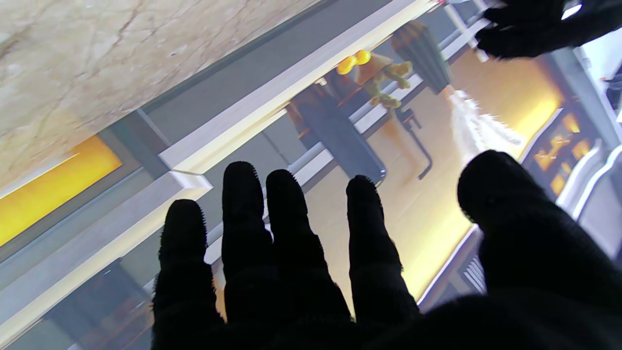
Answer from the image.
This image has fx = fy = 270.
Input: Is the separation between the point at x=76, y=122 and the camera under 10 inches?
Output: no
Input: Which one is farther, camera-wise: the point at x=254, y=39 or the point at x=15, y=186?
Output: point at x=254, y=39
Input: Assess if the point at x=141, y=136 is at a larger distance from the camera than the point at x=363, y=163.
Output: no
Input: depth check: the point at x=66, y=142 vs the point at x=440, y=142, which is farther
Output: point at x=440, y=142
Input: I'm wondering how far the point at x=363, y=163 is from the point at x=141, y=136. (in inches) No need to be exact. Just the number.
Output: 17
